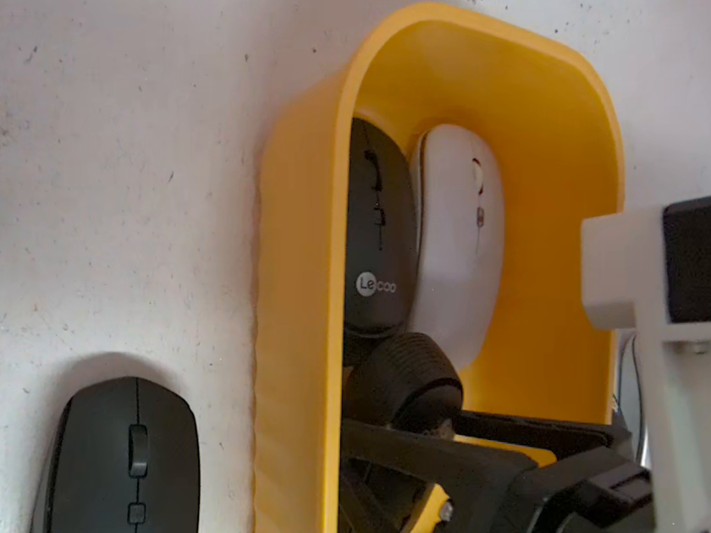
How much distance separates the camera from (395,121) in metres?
0.290

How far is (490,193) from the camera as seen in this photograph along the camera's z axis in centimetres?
30.0

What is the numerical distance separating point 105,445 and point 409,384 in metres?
0.119

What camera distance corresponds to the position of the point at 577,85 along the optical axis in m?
0.279

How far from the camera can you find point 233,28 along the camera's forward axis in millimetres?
234

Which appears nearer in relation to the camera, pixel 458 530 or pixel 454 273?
pixel 458 530

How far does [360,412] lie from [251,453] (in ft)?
0.160

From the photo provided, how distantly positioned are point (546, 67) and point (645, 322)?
0.391 feet

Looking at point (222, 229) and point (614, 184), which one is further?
point (614, 184)

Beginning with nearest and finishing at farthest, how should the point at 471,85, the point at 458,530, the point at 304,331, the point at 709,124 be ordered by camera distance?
the point at 458,530
the point at 304,331
the point at 471,85
the point at 709,124

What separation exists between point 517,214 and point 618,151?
0.048 meters

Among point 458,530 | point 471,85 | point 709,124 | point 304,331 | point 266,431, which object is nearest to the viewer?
point 458,530

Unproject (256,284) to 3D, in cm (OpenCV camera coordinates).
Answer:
(-4.3, 0.7, 23.9)

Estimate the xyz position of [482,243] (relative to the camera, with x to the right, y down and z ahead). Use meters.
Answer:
(0.053, -0.008, 0.291)

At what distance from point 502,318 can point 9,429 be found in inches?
9.72

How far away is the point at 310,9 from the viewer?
261mm

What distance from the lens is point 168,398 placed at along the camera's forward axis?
194mm

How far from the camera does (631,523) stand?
17.3 cm

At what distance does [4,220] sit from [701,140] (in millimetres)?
486

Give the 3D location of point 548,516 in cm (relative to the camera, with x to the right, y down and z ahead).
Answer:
(5.1, 6.6, 17.2)

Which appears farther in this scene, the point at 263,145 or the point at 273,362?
the point at 263,145

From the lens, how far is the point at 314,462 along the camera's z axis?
0.618ft

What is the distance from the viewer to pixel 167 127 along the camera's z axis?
0.697 ft
